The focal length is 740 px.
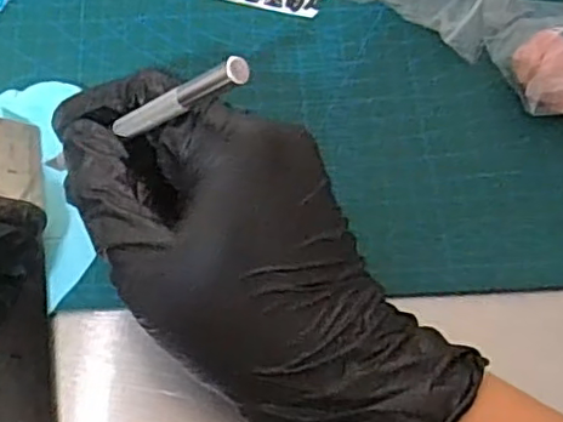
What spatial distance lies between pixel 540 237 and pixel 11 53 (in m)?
0.24

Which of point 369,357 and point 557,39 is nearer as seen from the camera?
point 369,357

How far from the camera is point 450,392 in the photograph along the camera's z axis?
8.35 inches

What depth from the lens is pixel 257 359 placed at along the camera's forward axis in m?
0.21

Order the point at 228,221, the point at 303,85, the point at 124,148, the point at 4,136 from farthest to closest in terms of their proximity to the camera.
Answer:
the point at 303,85 → the point at 4,136 → the point at 124,148 → the point at 228,221

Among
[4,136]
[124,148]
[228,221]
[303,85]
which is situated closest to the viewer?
[228,221]

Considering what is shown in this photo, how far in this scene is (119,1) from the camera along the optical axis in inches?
13.38

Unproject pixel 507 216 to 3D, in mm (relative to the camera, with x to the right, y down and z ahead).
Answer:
(92, 2, 306)

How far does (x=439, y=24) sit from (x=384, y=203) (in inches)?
3.62

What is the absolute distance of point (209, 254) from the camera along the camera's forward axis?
0.701 ft

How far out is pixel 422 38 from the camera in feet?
1.11

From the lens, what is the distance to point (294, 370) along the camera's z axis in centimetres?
21.2

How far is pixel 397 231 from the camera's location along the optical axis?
303 mm

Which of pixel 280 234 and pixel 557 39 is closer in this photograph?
pixel 280 234

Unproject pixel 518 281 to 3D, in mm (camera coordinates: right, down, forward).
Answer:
(93, 28, 298)

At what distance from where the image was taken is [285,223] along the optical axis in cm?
21.8

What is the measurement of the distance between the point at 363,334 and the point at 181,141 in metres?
0.08

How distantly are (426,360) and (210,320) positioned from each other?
0.06 meters

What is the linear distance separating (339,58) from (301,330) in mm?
160

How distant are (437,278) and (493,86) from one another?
95 millimetres

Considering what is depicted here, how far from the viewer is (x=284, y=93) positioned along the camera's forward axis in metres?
0.32

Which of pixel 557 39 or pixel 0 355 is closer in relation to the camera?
pixel 0 355

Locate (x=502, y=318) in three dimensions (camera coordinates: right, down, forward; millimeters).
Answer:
(204, 99, 699)
